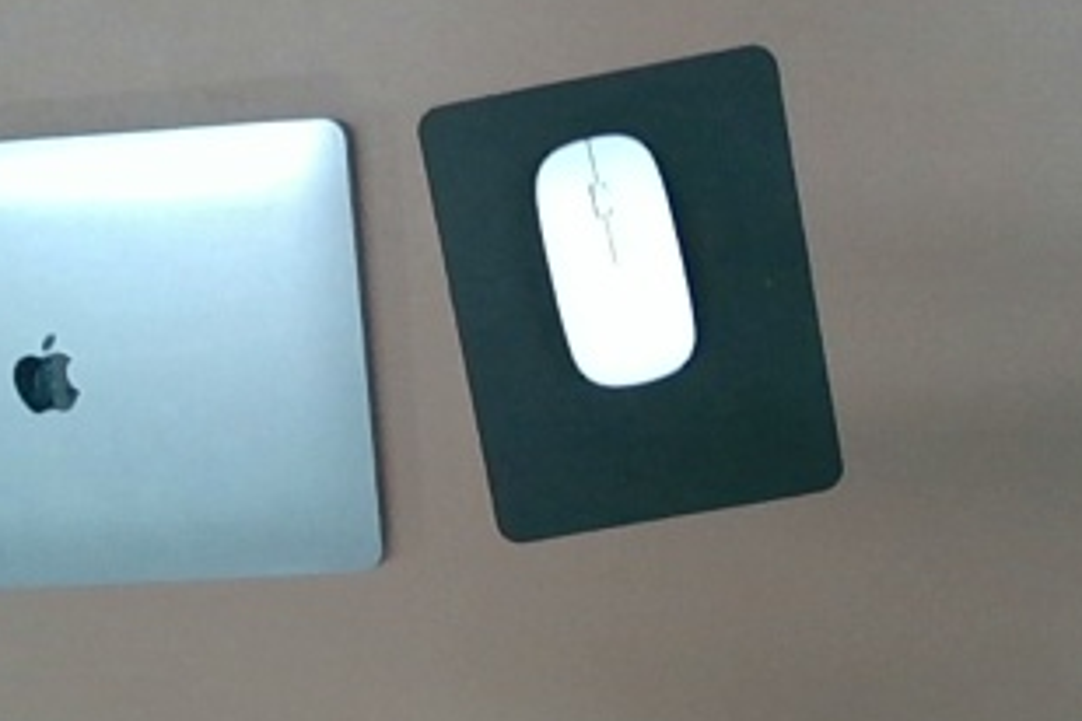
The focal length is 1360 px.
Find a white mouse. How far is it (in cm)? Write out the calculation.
Position in the image: (604, 204)
Endpoints: (588, 141), (642, 384)
Span in the image = √((642 - 588)² + (384 - 141)²) = 249 px
Actual span ≈ 11.2 cm
Distance = focal length · actual span / span in the image = 1360 · 11.2 / 249 = 61.2 cm
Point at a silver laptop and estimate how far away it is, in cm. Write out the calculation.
Position in the image: (36, 362)
Endpoints: (24, 140), (57, 584)
Span in the image = √((57 - 24)² + (584 - 140)²) = 445 px
Actual span ≈ 21.1 cm
Distance = focal length · actual span / span in the image = 1360 · 21.1 / 445 = 64.5 cm
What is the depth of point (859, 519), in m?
0.640
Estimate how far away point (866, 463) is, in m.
0.636
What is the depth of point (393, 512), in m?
0.647
